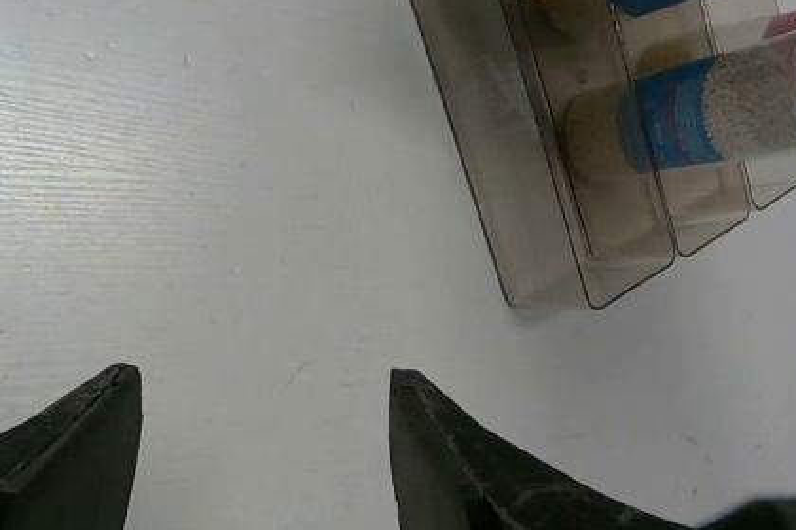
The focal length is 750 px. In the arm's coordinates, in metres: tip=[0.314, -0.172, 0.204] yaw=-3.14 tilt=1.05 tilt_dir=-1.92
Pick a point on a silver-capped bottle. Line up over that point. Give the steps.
Silver-capped bottle: at (730, 105)
Going straight down, the gripper lands at: (49, 363)
Error right in the picture: about 0.300 m
Error up in the picture: about 0.128 m
Picture right, in the arm's axes = (cos(yaw), sin(yaw)) = (cos(-3.14), sin(-3.14)) = (-1.000, -0.002)
Picture up, in the arm's axes = (-sin(yaw), cos(yaw)) = (0.002, -1.000)
Move = error right * picture right + error up * picture up = 0.300 * (-1.000, -0.002) + 0.128 * (0.002, -1.000) = (-0.300, -0.129) m
Goal = tip + move = (0.314, -0.172) + (-0.300, -0.129) = (0.014, -0.301) m
Length of the move = sqrt((-0.300)^2 + (-0.129)^2) = 0.327 m
Lined up to begin with (within 0.02 m)? 0.327 >= 0.02, so no
